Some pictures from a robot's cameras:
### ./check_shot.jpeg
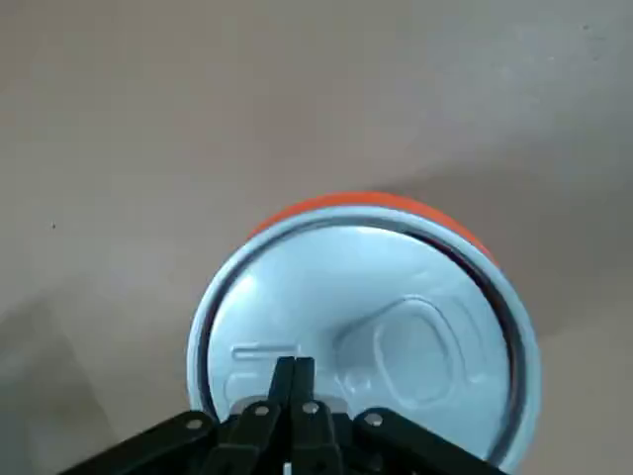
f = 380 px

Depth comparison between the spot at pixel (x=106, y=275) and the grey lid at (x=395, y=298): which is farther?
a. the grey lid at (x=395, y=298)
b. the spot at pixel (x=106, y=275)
b. the spot at pixel (x=106, y=275)
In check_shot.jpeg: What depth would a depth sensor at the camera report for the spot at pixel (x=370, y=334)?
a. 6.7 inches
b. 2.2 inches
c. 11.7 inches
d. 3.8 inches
a. 6.7 inches
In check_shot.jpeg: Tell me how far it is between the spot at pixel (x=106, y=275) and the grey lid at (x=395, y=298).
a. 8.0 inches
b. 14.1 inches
b. 14.1 inches
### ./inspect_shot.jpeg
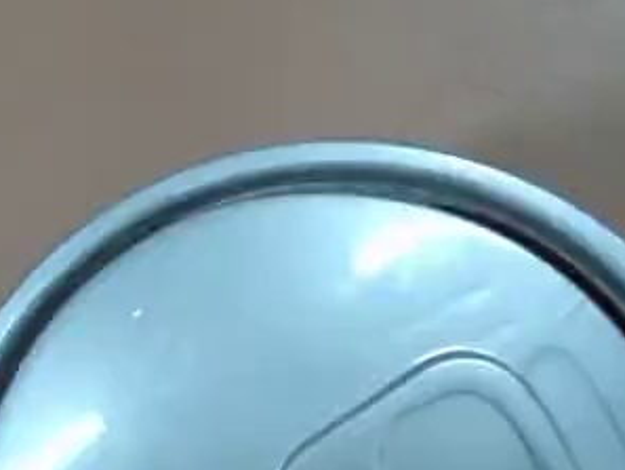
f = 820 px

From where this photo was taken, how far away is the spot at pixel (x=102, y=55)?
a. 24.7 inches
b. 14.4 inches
b. 14.4 inches
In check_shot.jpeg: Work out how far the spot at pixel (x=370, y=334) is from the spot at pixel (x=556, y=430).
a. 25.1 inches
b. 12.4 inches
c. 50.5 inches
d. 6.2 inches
b. 12.4 inches
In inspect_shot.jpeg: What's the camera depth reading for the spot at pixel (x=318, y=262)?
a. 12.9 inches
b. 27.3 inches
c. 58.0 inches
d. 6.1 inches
d. 6.1 inches
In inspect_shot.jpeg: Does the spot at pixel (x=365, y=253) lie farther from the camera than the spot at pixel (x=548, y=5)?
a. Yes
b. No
b. No
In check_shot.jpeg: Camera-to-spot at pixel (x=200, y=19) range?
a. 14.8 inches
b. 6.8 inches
a. 14.8 inches
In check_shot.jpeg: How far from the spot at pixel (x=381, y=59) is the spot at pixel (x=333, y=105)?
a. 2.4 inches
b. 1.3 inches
a. 2.4 inches
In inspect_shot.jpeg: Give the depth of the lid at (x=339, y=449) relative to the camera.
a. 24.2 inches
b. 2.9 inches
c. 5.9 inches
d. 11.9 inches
c. 5.9 inches
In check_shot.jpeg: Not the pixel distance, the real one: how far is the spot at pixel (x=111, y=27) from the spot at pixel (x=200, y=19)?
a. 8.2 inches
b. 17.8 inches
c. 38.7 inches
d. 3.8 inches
d. 3.8 inches
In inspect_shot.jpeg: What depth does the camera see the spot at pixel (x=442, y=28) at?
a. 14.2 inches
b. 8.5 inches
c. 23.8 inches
a. 14.2 inches
